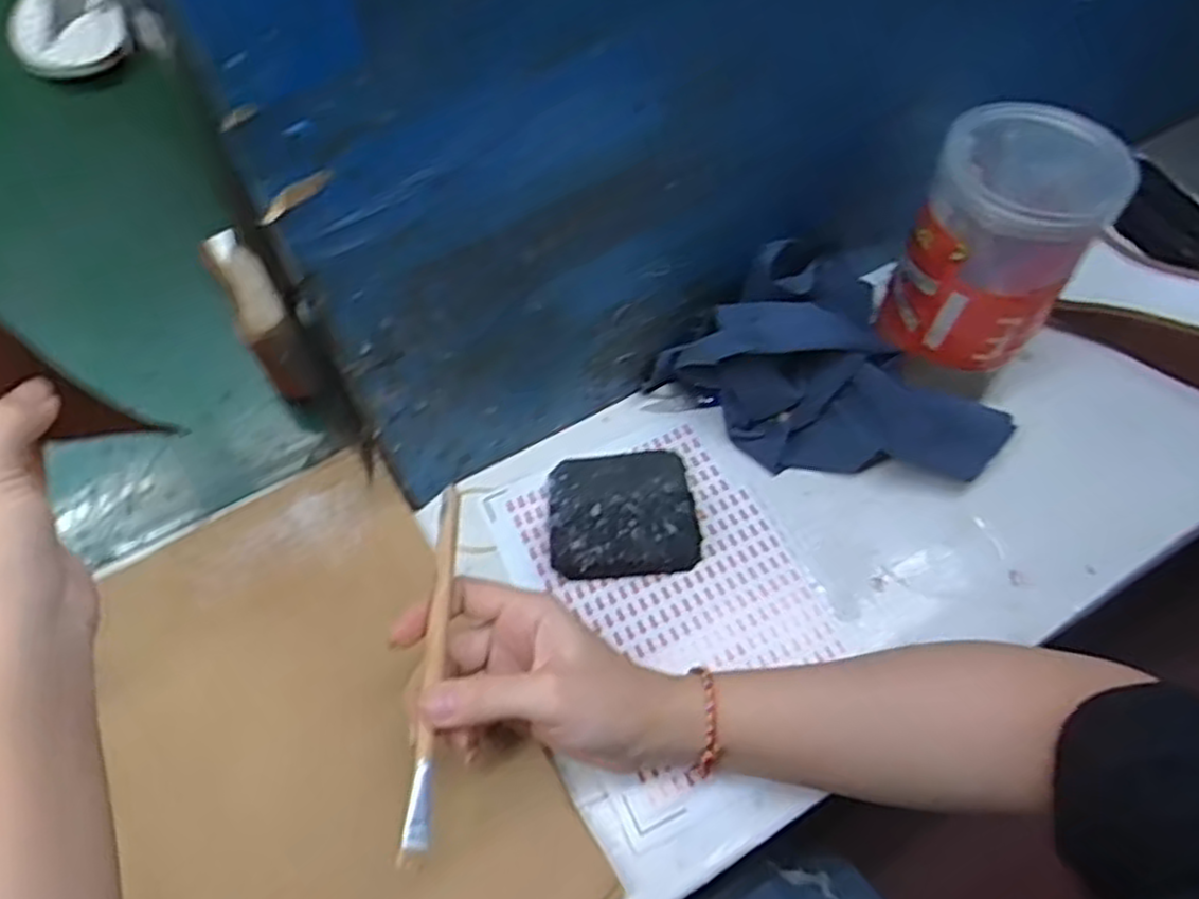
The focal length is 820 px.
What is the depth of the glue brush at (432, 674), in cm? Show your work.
Edges: (456, 487), (412, 861)
Physical size across the line of sight ≈ 16.6 cm
Size in the image = √((456 − 412)² + (861 − 487)²) = 377 px
Distance from the camera = focal length × physical size / size in the image = 820 × 16.6 / 377 = 36.1 cm
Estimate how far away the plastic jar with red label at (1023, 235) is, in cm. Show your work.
Edges: (1059, 107), (956, 369)
Physical size across the line of sight ≈ 14.9 cm
Size in the image = √((1059 − 956)² + (369 − 107)²) = 282 px
Distance from the camera = focal length × physical size / size in the image = 820 × 14.9 / 282 = 43.3 cm
